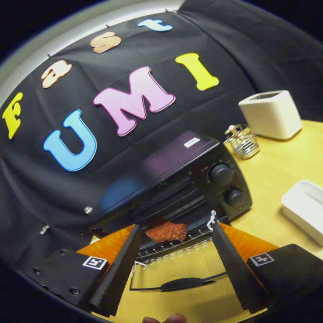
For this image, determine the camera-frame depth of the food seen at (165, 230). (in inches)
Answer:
around 10.4 in
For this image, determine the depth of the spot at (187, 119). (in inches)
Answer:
around 27.8 in
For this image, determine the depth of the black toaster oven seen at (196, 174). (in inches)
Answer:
around 8.3 in
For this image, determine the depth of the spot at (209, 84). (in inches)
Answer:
around 26.4 in
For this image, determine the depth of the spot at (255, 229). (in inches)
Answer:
around 8.4 in
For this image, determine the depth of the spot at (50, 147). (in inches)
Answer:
around 26.2 in
